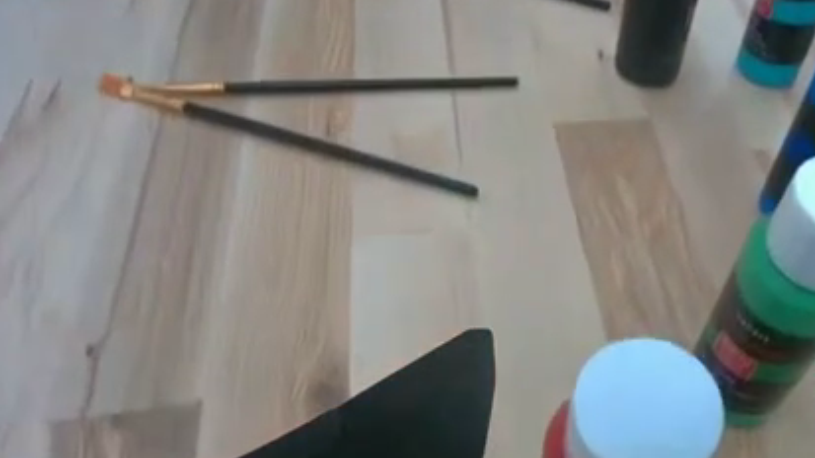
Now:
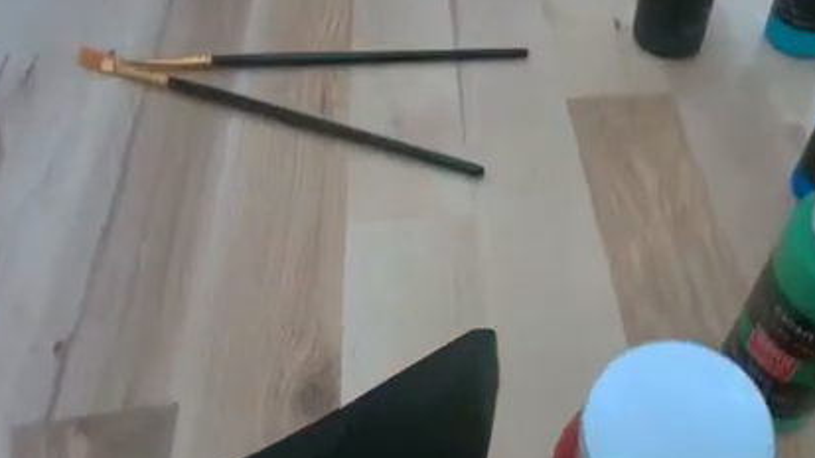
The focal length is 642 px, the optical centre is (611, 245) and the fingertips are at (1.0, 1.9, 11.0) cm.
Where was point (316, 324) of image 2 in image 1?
[326, 329]
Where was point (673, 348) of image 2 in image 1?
[643, 343]
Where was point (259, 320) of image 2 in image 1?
[274, 326]
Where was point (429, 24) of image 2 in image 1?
[425, 54]
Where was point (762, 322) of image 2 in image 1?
[726, 327]
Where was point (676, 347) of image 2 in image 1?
[649, 342]
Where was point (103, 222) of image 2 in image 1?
[127, 236]
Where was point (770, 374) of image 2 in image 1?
[733, 373]
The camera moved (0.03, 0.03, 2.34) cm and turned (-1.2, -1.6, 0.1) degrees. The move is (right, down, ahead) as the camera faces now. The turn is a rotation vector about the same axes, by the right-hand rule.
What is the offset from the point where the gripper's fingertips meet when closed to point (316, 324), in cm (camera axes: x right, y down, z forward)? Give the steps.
Same point in image 1: (326, 329)
Lens distortion: small
With the camera's turn undone = (326, 329) rotated by (1.2, 1.6, -0.1) degrees = (348, 315)
Disparity in x = 348 - 316 = 32 px
Pixels from centre = 348 - 611 = -263 px
Depth = (focal length * move right - pixels from centre * move ahead) / disparity = (642 * 0.03 - (-263) * 2.34) / 32 = (19.26 - (-615.42)) / 32 = 634.68 / 32 = 19.8 cm
Right of the camera = (x - centre x) * depth / focal length = (316 - 611) * 19.8 / 642 = -9.1 cm
Down from the camera = (y - centre y) * depth / focal length = (324 - 245) * 19.8 / 642 = 2.4 cm
Offset = (right, down, depth) - fingertips = (-9.1, 2.4, 19.8) - (1.0, 1.9, 11.0) = (-10.1, 0.5, 8.8) cm
Between the fingers? no
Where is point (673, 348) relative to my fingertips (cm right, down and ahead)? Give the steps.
Same point in image 1: (643, 343)
Lens distortion: small
With the camera's turn undone = (643, 343) rotated by (1.2, 1.6, -0.1) degrees = (661, 329)
Disparity in y = 329 - 348 = -19 px
Pixels from centre = 329 - 245 = 84 px
Depth = (focal length * move down - pixels from centre * move ahead) / disparity = (642 * 0.03 - 84 * 2.34) / (-19) = (19.26 - 196.56) / (-19) = -177.3 / (-19) = 9.3 cm
Right of the camera = (x - centre x) * depth / focal length = (673 - 611) * 9.3 / 642 = 0.9 cm
Down from the camera = (y - centre y) * depth / focal length = (348 - 245) * 9.3 / 642 = 1.5 cm
Offset = (right, down, depth) - fingertips = (0.9, 1.5, 9.3) - (1.0, 1.9, 11.0) = (-0.1, -0.4, -1.7) cm
Between the fingers? yes
